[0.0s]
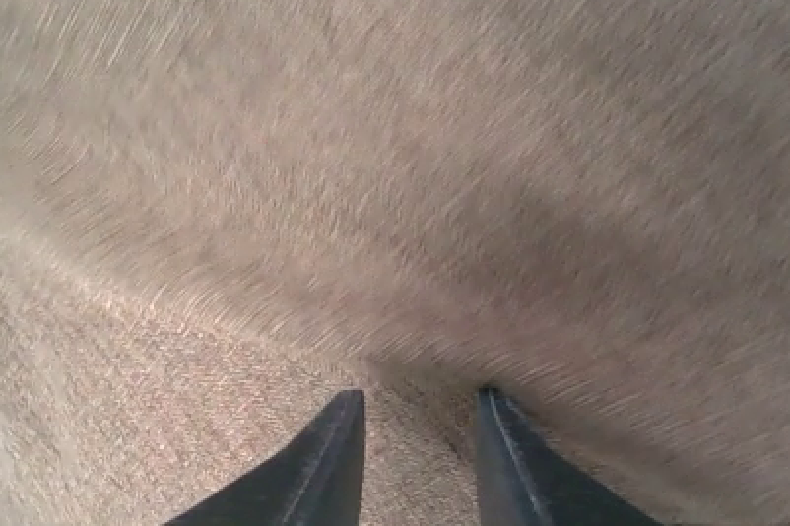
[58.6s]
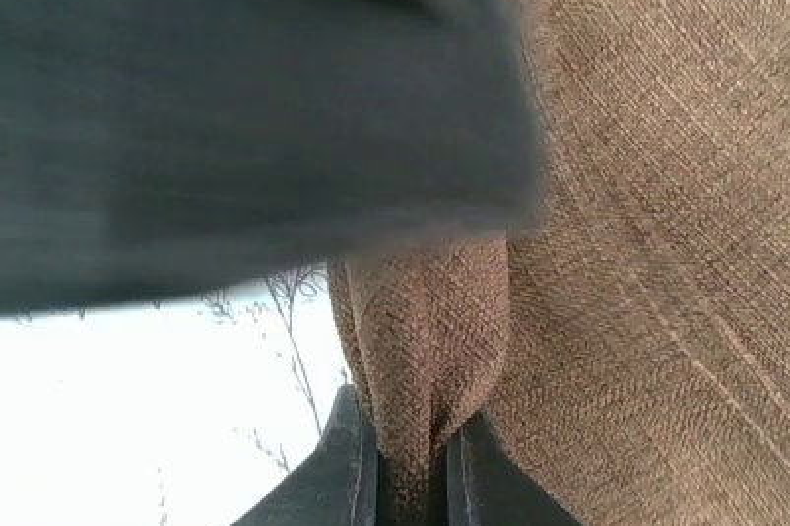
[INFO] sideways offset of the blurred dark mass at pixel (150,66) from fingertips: Left by 1.8 cm.
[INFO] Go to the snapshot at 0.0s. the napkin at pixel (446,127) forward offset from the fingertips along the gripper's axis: 3.5 cm.
